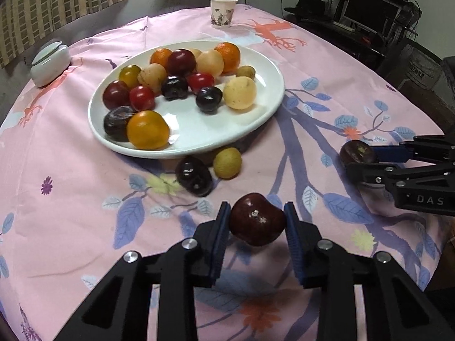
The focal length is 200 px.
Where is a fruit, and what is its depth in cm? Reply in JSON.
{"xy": [257, 221], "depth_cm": 10.3}
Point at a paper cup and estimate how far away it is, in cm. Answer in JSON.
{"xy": [223, 6], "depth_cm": 38.8}
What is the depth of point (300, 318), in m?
0.099
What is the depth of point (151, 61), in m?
0.234
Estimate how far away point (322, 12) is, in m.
0.990
